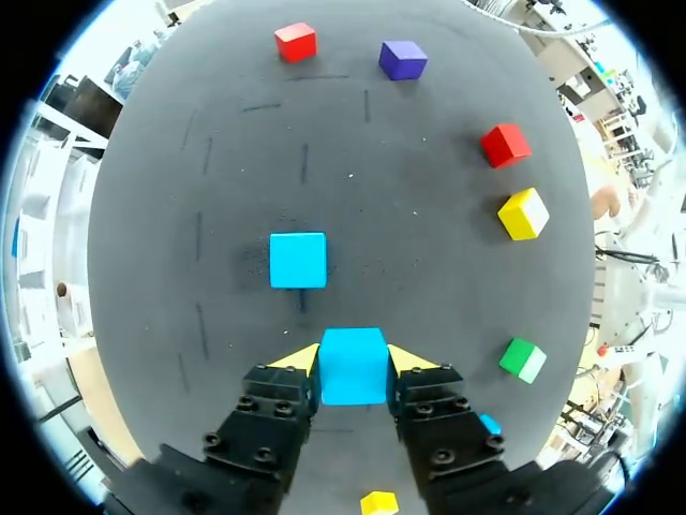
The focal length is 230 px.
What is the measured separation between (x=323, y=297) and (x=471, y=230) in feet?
0.40

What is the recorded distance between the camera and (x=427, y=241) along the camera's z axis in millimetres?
155

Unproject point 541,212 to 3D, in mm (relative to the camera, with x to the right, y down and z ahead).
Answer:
(152, -40, 132)

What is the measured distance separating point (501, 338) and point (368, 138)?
0.20 metres

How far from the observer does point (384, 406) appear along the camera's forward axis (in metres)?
0.15

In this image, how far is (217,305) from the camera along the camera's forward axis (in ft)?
0.47

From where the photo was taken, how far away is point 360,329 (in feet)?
0.37

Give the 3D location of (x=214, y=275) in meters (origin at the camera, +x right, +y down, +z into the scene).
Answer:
(-0.101, 0.010, 0.143)

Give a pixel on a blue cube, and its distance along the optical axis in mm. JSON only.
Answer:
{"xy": [354, 376], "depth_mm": 89}

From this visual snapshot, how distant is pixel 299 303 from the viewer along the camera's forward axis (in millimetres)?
149

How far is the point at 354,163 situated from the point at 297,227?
6.1 cm

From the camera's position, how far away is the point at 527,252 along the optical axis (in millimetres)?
163

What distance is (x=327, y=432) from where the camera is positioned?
0.15 m

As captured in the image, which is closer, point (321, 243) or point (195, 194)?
point (321, 243)

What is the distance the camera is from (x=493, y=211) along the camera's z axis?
0.525 ft

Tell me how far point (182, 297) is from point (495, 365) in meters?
0.28

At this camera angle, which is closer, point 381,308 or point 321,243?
point 321,243
